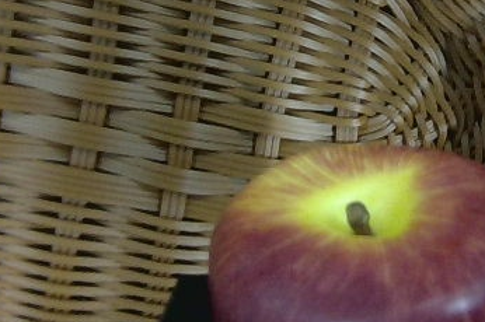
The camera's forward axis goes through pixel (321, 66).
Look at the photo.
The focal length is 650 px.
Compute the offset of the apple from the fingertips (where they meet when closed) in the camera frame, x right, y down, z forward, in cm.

(-0.2, -1.9, -3.7)

